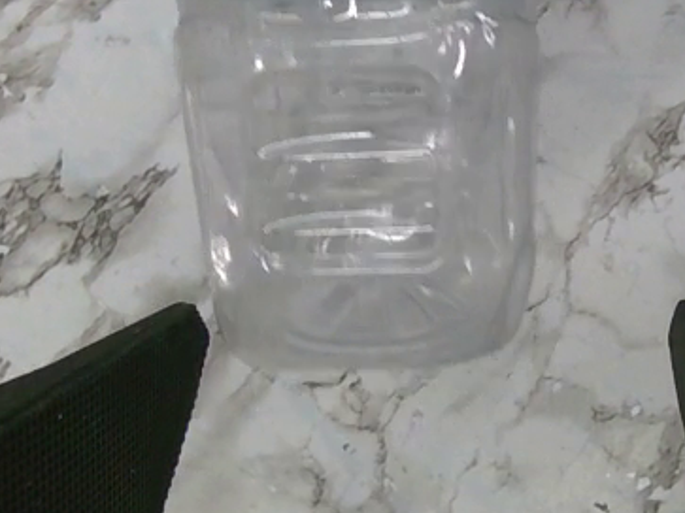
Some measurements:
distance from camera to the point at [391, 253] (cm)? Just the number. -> 13
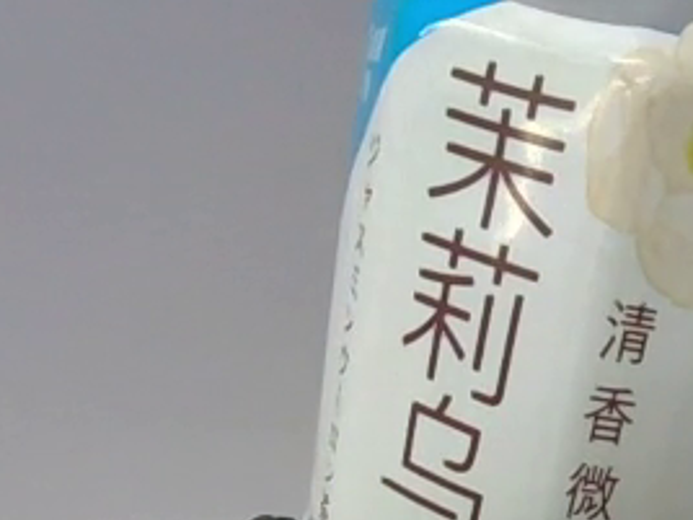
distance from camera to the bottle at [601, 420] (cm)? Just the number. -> 9
